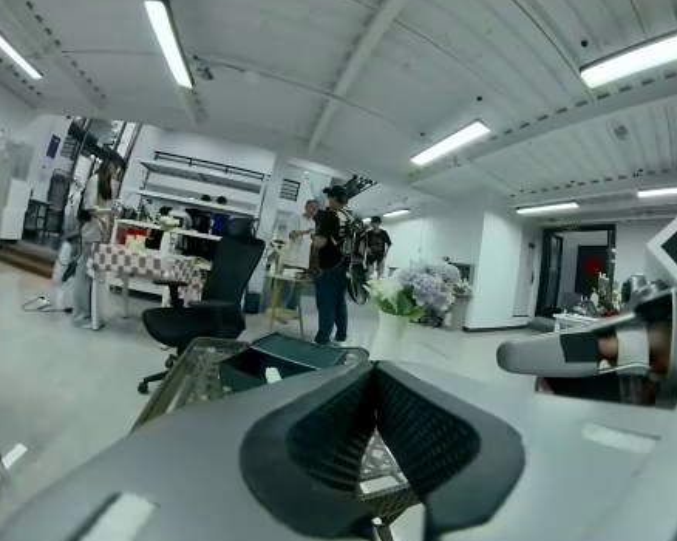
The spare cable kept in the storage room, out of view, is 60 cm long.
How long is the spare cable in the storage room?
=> 60 cm
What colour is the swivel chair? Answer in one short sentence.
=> The swivel chair is black.
From where this photo was taken, how far away is the surface at [501, 98]?
=> 5.4 ft.
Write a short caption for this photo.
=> People standing in a bright indoor workspace
Looking at this photo, is the surface at [541, 314] or the spot at [295, 359] farther from where the picture was taken?
=> The surface at [541, 314].
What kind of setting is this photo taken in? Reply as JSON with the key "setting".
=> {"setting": "indoor office or workshop"}
